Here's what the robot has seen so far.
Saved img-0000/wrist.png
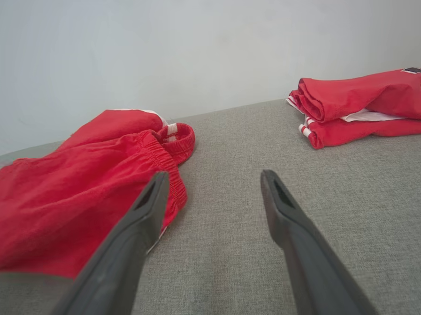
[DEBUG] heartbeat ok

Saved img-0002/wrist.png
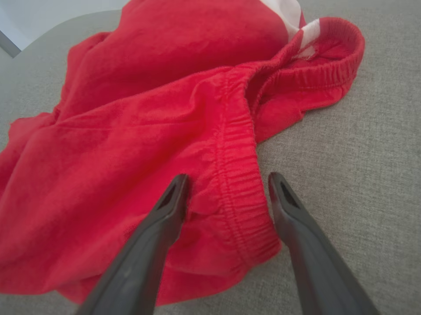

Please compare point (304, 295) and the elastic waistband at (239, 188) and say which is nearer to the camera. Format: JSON {"answer": "point (304, 295)"}
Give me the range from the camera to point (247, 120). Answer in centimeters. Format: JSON {"answer_cm": 9.9}
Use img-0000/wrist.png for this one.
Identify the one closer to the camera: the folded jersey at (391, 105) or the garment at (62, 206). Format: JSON {"answer": "garment"}
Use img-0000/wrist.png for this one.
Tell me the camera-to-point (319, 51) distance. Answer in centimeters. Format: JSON {"answer_cm": 47.9}
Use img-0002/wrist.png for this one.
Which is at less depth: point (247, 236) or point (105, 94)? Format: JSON {"answer": "point (247, 236)"}
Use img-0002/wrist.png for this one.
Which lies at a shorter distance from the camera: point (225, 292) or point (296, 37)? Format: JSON {"answer": "point (225, 292)"}
